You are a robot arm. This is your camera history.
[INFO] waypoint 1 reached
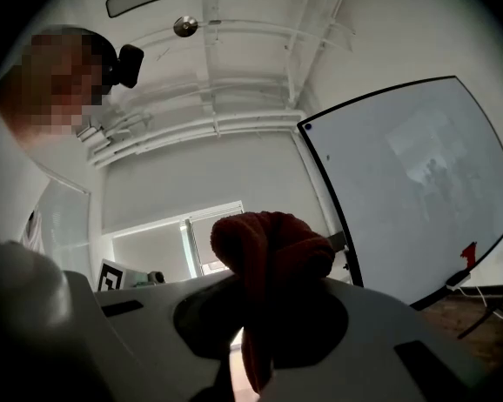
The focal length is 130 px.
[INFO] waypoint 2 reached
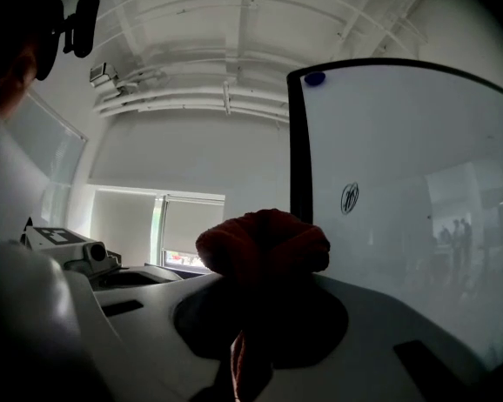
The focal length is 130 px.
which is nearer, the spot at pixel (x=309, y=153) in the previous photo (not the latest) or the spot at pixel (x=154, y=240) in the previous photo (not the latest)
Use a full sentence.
Checking the spot at pixel (x=309, y=153) in the previous photo (not the latest) against the spot at pixel (x=154, y=240) in the previous photo (not the latest), the one with less depth is the spot at pixel (x=154, y=240) in the previous photo (not the latest).
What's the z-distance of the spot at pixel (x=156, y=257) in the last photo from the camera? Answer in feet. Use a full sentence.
The depth of the spot at pixel (x=156, y=257) in the last photo is 4.4 feet.
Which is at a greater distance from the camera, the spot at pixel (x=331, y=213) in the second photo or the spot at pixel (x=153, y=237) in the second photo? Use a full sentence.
Of the spot at pixel (x=331, y=213) in the second photo and the spot at pixel (x=153, y=237) in the second photo, the one sitting further away is the spot at pixel (x=153, y=237) in the second photo.
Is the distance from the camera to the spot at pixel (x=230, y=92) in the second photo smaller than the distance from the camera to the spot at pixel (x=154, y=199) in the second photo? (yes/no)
yes
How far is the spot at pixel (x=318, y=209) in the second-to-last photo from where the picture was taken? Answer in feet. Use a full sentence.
The spot at pixel (x=318, y=209) in the second-to-last photo appears at a camera distance of 5.7 feet.
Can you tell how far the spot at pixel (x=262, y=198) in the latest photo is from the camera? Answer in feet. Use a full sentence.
Relative to the camera, the spot at pixel (x=262, y=198) in the latest photo sits at a depth of 4.5 feet.
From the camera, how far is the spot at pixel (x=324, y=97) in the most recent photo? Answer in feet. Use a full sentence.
The distance between the lens and the spot at pixel (x=324, y=97) in the most recent photo is 0.4 feet.
